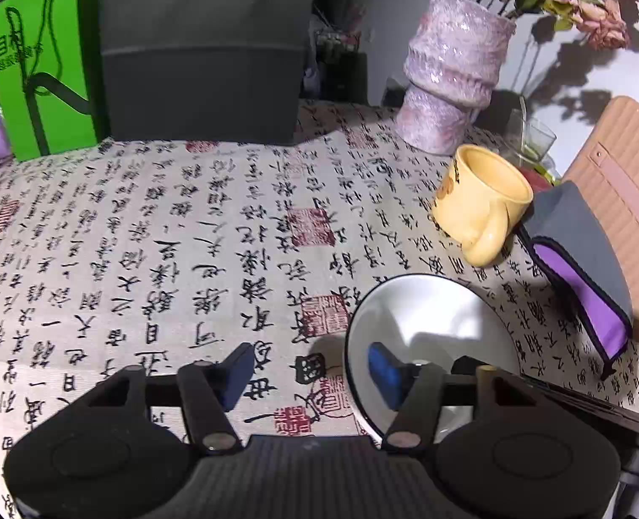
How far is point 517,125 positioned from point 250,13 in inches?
17.05

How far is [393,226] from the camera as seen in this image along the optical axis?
316mm

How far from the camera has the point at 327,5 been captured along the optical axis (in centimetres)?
206.7

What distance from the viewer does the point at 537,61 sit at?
50.4 cm

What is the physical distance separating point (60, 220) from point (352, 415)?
0.339 meters

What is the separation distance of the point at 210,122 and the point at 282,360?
11.80 inches

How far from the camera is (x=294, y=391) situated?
0.641 ft

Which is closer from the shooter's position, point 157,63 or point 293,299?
point 293,299

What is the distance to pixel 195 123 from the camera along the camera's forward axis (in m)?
0.349

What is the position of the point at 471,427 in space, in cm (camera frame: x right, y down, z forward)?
(3.5, 3.8, 5.8)

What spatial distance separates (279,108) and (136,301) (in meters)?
0.264

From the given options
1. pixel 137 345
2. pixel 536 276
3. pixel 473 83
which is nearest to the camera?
pixel 137 345

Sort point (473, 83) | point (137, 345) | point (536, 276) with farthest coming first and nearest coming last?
point (473, 83), point (536, 276), point (137, 345)

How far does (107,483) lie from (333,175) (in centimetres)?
35.5

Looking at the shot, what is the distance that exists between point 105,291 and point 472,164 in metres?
0.397

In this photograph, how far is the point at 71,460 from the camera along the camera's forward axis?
0.126ft

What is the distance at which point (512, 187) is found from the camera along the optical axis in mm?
309

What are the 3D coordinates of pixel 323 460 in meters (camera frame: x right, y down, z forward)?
(0.001, 0.039, 0.053)

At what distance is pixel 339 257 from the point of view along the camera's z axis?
276mm

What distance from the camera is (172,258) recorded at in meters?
0.248

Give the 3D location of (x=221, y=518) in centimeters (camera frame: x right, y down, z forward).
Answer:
(-1.6, 4.1, 3.6)

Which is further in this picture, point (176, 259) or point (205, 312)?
point (176, 259)

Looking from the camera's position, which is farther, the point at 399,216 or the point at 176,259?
the point at 399,216
